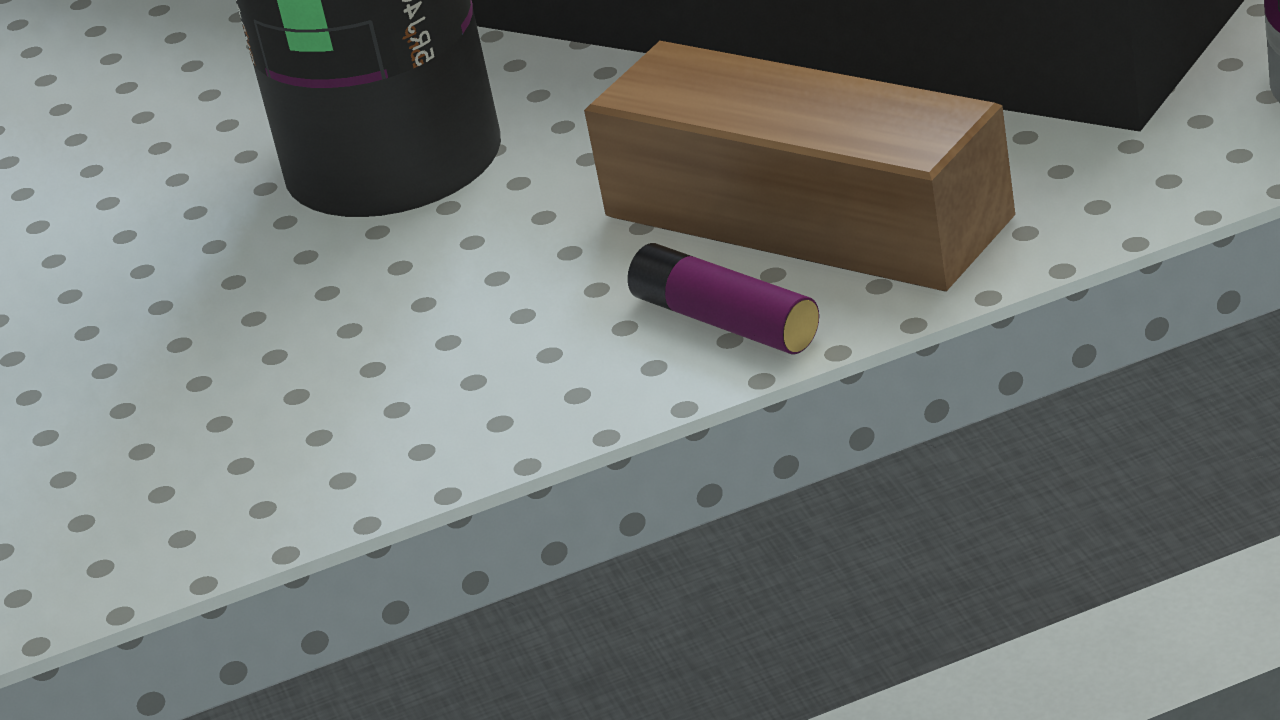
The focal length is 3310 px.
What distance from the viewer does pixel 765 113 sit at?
81.4cm

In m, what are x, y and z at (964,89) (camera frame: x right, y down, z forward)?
(0.085, -0.071, 0.866)

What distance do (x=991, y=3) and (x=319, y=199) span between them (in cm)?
18.4

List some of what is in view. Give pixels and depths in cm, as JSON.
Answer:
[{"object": "battery", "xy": [723, 298], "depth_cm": 79.2}]

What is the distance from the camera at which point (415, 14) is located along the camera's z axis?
0.844 m

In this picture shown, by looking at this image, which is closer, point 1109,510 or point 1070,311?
point 1070,311

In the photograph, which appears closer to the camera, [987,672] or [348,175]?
[987,672]

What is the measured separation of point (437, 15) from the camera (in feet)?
2.789

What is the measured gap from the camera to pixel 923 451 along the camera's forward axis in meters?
2.048

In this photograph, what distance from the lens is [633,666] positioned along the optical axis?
6.321 ft

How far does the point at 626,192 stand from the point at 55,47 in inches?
8.84

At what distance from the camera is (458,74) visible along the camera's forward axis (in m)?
0.863

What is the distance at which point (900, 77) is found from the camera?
2.872 feet

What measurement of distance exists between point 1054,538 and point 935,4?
3.719 feet

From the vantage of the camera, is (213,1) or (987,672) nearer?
(987,672)

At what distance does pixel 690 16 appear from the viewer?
35.51 inches

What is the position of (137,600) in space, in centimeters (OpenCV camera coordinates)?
(-11.4, 5.5, 75.3)

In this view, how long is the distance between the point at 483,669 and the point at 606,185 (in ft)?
3.704
